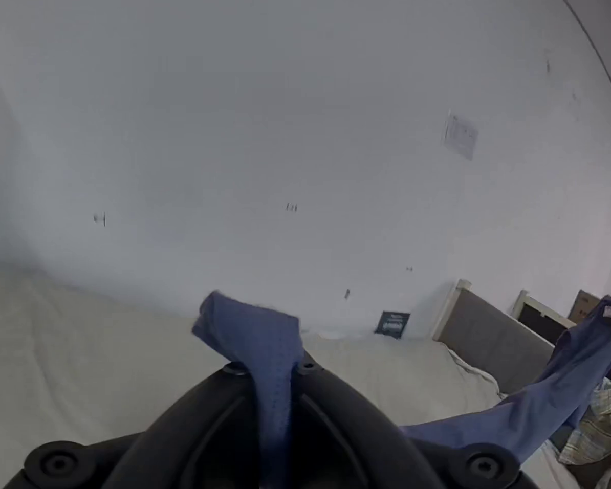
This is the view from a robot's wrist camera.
please estimate depth for the spot at [230, 96]
(in centimetres)
=> 84
Can you tell if the spot at [473, 262] is closer to the camera than the spot at [493, 363]? True or false?
=> False
how far is the spot at [230, 96] from the spot at [408, 135] in real life
(in centimetres)
=> 71
Say the depth of the spot at [371, 340]. (in centimetres)
=> 129
So how far away from us is the spot at [197, 40] in this picture in centimetres?
=> 74
Estimate the distance from the camera to the spot at [408, 135]. (in centimetres)
=> 109
Please determine how far apart the spot at [493, 363] and the spot at [197, 40] are. (in centimetres)
=> 163
